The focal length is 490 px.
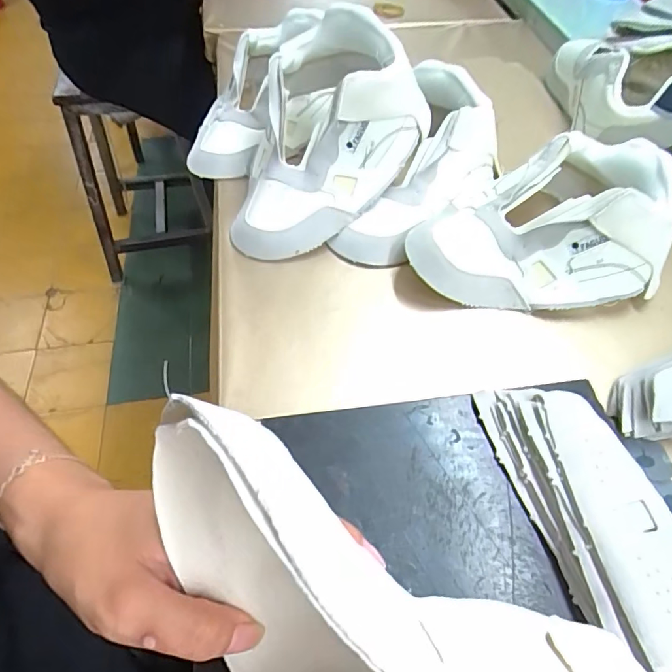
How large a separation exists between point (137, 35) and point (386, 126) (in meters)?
0.641

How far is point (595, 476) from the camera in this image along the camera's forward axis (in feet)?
0.983

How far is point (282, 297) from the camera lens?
1.539 ft

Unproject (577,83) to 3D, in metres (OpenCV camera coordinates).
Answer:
(0.305, -0.318, 0.628)

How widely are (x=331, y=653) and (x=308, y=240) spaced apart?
361 millimetres

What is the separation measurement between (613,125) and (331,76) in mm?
322

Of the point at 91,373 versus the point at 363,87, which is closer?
the point at 363,87

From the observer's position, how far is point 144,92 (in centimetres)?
99.6

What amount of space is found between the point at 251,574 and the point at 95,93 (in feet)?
3.747

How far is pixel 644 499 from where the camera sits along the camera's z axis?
0.292m

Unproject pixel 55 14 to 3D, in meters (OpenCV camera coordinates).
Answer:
(-0.507, -0.581, 0.905)

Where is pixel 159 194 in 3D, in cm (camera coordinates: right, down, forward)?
(-55.8, -44.6, 156.7)

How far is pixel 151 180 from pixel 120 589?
155.7cm

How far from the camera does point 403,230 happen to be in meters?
0.504

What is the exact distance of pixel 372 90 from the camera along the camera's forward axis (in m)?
0.449

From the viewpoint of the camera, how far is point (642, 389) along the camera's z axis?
38.2 cm

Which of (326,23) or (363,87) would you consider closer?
(363,87)

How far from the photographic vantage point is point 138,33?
85.9 cm

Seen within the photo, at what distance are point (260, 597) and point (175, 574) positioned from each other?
3.5cm

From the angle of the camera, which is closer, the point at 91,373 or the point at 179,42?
the point at 179,42

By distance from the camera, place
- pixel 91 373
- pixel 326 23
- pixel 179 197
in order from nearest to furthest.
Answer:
pixel 326 23 < pixel 91 373 < pixel 179 197

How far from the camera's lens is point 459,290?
449 millimetres

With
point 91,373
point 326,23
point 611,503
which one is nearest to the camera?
point 611,503
